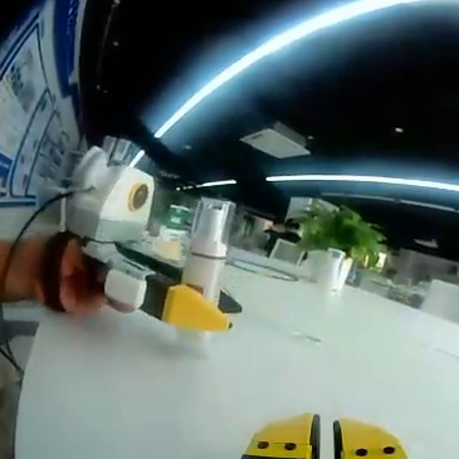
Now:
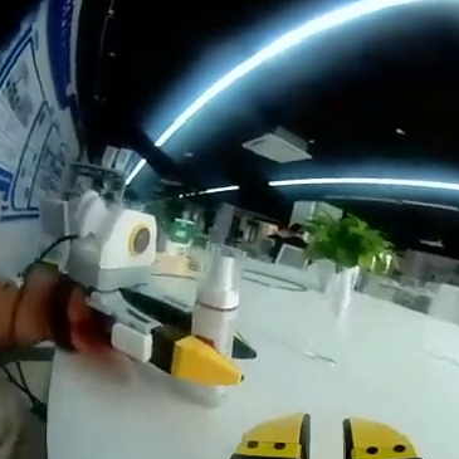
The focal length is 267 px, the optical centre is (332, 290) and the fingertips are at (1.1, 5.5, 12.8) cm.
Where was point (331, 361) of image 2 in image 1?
[317, 340]
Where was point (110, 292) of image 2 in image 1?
[106, 243]
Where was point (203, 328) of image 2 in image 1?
[193, 277]
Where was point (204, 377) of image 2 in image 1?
[193, 322]
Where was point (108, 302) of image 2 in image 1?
[104, 252]
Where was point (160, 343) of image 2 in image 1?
[153, 288]
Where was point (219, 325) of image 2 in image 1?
[208, 273]
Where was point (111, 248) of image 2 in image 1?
[111, 200]
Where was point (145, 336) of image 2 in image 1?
[139, 281]
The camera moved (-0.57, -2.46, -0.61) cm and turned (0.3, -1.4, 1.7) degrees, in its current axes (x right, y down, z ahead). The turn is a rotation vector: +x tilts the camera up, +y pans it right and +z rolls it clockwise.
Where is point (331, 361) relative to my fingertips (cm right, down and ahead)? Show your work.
Match in image 1: (317, 340)
Lens distortion: too large to triangulate
Depth ~ 35.9 cm
Right of the camera ~ -0.2 cm
Down from the camera ~ 9.8 cm
From the fingertips = (right, down, depth) - fingertips = (-0.2, 9.8, 35.9) - (1.1, 5.5, 12.8) = (-1.3, 4.3, 23.1) cm
Between the fingers? no
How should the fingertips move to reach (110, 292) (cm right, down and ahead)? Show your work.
Match in image 1: (106, 243)
Lens distortion: too large to triangulate
Depth ~ 15.5 cm
Right of the camera ~ -17.4 cm
Down from the camera ~ 0.2 cm
From the fingertips = (right, down, depth) - fingertips = (-17.4, 0.2, 15.5) - (1.1, 5.5, 12.8) = (-18.5, -5.3, 2.7) cm
Between the fingers? no
